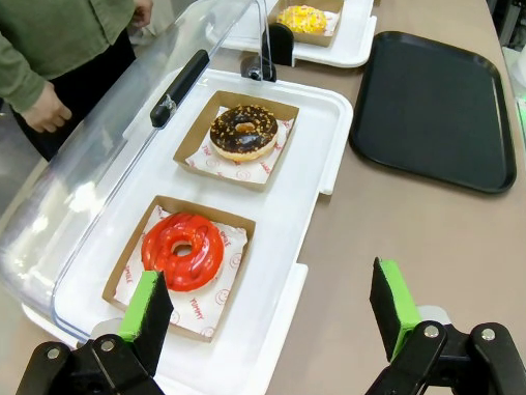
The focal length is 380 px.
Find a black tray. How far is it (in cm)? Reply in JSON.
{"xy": [431, 118], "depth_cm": 54.1}
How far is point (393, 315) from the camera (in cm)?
10.3
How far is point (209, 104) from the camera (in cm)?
55.0
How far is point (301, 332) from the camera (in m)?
0.365
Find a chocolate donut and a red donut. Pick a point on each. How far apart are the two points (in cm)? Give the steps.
Chocolate donut: at (244, 132), depth ≈ 51.3 cm
Red donut: at (190, 272), depth ≈ 37.8 cm
Gap in the image plane ≈ 16.6 cm
Depth gap = 51.3 − 37.8 = 13.5 cm
Distance = √(gap in the image plane² + depth gap²) = √(16.6² + 13.5²) = 21.4 cm
